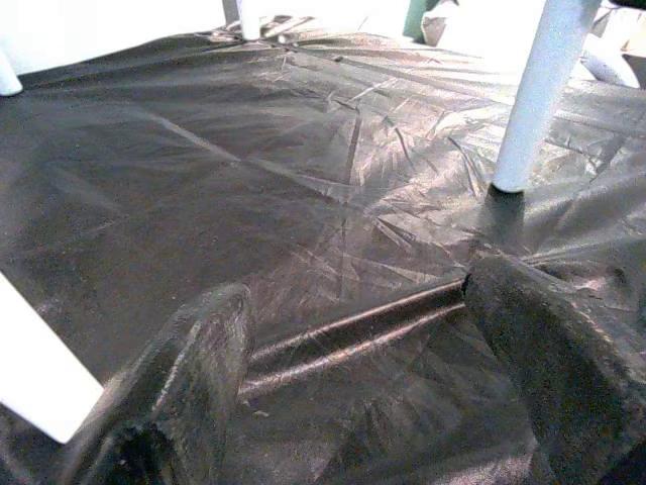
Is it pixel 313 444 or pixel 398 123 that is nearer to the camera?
pixel 313 444

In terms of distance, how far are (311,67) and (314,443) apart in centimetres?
38.6

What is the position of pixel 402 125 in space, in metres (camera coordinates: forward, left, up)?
(0.310, -0.057, 0.088)

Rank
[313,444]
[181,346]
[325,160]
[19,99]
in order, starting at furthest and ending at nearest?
[19,99], [325,160], [313,444], [181,346]

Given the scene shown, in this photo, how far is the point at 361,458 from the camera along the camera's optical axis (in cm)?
13.2

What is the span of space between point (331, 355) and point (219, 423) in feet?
0.269

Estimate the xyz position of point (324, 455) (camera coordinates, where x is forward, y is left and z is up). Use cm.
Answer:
(13.3, 0.1, -6.9)

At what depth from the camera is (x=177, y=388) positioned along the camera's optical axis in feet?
0.208

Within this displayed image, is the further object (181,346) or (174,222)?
(174,222)

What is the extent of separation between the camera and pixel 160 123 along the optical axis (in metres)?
0.334

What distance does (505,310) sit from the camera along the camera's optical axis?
3.31 inches

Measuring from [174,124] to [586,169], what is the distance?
30.0 centimetres

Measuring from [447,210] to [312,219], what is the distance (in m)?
0.074

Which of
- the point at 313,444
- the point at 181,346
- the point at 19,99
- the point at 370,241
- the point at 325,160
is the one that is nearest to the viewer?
the point at 181,346

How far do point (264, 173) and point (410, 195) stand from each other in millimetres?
94

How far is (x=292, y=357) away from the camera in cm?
15.6

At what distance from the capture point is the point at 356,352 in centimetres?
15.6

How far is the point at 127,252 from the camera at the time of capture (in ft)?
0.695

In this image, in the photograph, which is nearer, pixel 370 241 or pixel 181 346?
pixel 181 346

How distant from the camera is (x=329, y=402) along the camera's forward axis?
0.144 metres

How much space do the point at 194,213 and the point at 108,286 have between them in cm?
6.2

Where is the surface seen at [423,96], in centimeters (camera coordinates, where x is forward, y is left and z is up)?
(35.6, -8.4, 12.7)

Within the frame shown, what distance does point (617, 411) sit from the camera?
5.8 cm
